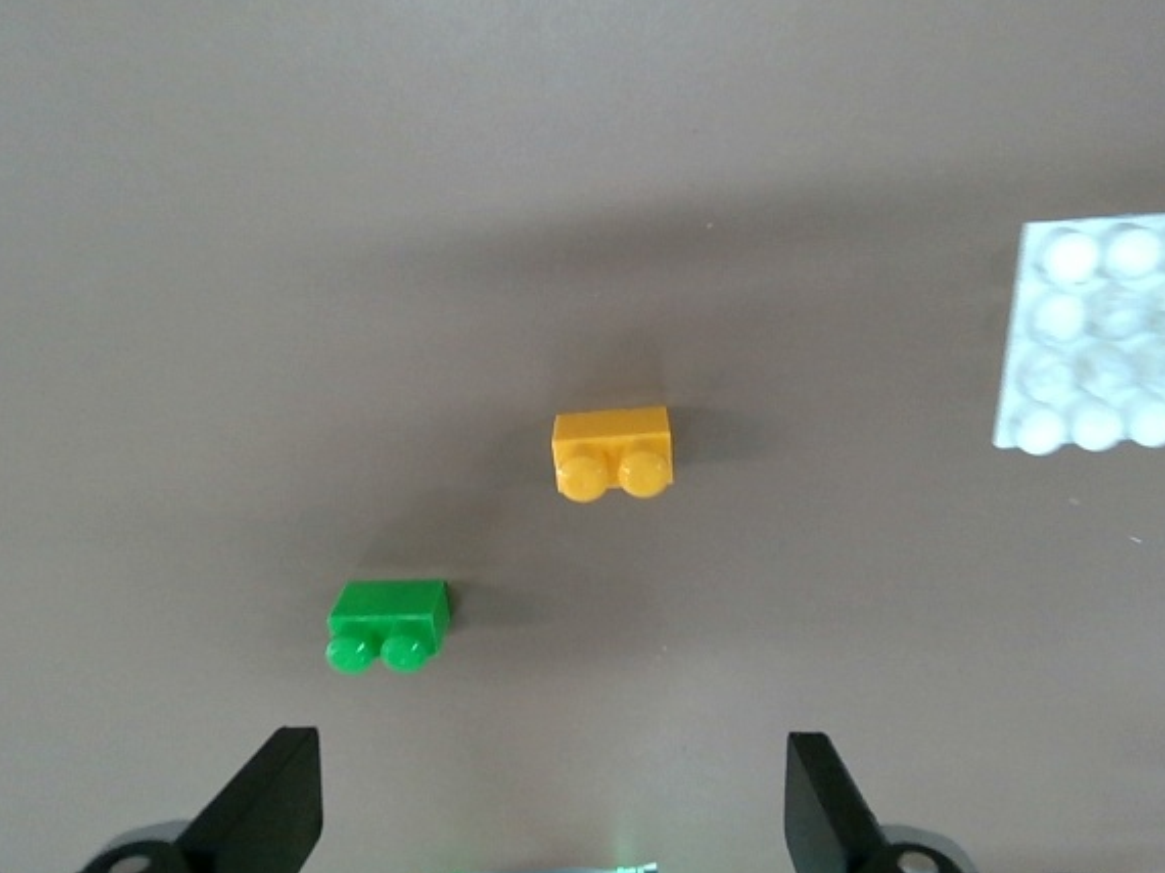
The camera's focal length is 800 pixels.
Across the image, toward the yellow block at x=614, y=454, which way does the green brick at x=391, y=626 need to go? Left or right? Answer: right
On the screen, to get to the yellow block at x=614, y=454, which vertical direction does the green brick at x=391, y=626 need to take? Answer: up
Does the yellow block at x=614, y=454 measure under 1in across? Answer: No.
